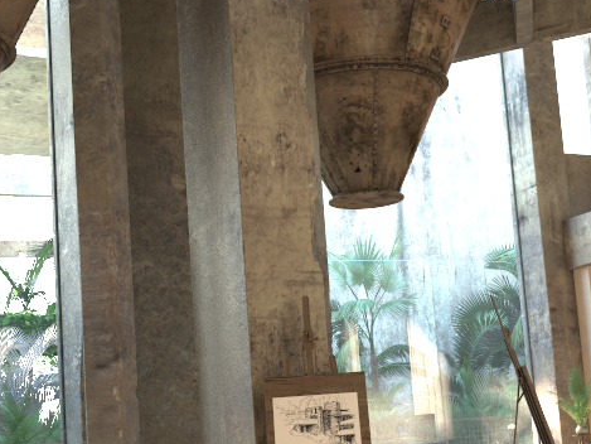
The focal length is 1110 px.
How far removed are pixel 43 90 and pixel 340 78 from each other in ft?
134

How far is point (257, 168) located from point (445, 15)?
4363 mm

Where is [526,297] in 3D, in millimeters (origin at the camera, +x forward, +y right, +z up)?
(16007, 3354, -1094)

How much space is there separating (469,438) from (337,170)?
41.9 meters

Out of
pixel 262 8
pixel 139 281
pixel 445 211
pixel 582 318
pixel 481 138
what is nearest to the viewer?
pixel 262 8

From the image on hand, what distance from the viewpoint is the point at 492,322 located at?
56713 millimetres

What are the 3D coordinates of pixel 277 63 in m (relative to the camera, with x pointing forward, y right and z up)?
(8.41, -0.13, 1.18)

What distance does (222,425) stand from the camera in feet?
27.1

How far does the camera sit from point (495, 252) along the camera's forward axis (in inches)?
2210

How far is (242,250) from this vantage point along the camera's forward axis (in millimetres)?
7976

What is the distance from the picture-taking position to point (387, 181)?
11780 mm

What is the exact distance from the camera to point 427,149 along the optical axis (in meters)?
60.4

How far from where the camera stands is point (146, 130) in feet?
38.3

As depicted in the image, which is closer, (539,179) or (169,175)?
(169,175)

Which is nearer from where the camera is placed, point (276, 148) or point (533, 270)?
point (276, 148)

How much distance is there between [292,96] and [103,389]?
2.77m

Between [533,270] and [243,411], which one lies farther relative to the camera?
[533,270]

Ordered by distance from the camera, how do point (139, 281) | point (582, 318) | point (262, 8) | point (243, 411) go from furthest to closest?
point (582, 318)
point (139, 281)
point (262, 8)
point (243, 411)

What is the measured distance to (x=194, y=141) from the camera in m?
8.92

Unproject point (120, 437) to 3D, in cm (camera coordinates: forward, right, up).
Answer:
(872, -139, -171)

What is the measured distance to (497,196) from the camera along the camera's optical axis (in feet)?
195

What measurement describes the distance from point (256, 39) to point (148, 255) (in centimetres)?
366

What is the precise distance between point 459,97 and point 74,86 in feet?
175
